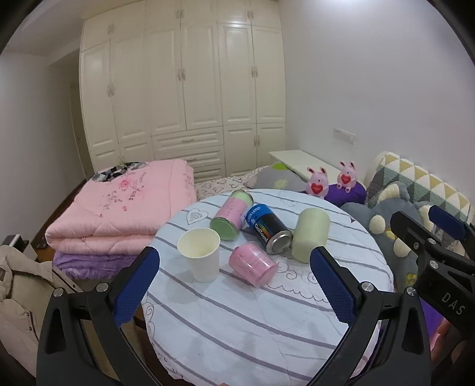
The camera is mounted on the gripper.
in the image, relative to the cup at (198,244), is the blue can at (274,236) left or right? Right
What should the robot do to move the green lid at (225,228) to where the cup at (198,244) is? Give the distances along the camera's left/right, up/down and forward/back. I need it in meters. 0.044 metres left / 0.017 metres down / 0.074 metres back
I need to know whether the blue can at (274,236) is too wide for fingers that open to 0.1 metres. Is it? No
